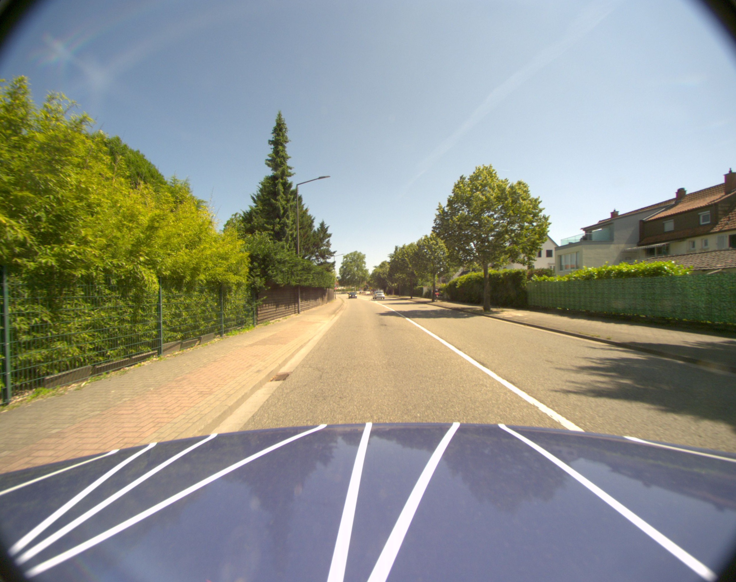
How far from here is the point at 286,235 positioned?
17.9 metres

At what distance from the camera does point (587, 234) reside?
109 feet

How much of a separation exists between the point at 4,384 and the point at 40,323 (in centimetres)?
88

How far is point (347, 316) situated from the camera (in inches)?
671

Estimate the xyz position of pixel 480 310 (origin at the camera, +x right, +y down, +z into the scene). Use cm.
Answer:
(710, 108, 1661)

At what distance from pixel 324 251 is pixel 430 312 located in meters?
16.7

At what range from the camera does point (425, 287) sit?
45861mm

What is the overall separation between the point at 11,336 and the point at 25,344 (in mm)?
392

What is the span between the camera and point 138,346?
5693mm

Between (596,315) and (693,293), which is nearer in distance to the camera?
(693,293)

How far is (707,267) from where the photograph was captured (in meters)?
14.7

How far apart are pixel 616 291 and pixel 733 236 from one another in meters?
26.7

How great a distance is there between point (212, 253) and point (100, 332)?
3.74 m

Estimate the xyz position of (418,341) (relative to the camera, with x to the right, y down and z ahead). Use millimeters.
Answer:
(1567, 1515, 8317)

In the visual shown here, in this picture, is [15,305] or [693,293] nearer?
[15,305]

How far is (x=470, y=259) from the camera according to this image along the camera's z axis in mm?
17102

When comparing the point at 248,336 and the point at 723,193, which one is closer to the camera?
the point at 248,336

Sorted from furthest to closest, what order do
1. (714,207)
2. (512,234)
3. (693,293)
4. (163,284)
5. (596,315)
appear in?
1. (714,207)
2. (512,234)
3. (596,315)
4. (693,293)
5. (163,284)

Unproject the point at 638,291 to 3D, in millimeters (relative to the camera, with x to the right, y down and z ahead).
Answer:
(9980, -107, 9574)

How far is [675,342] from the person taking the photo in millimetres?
6901

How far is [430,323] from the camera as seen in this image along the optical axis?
12345 millimetres

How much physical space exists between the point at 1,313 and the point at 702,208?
42.3 metres

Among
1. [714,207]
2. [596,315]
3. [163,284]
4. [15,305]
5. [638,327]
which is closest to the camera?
[15,305]
